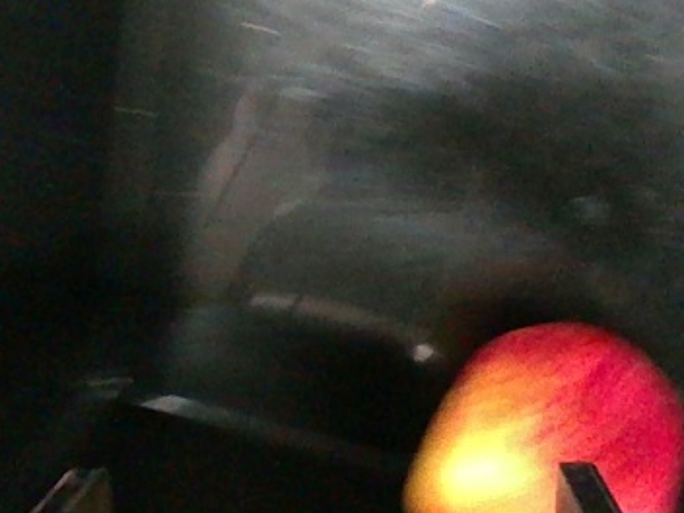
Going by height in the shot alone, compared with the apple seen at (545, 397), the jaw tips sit lower.
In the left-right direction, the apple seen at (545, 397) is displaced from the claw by 5.8cm right.
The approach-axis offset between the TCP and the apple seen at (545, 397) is 6.2cm.
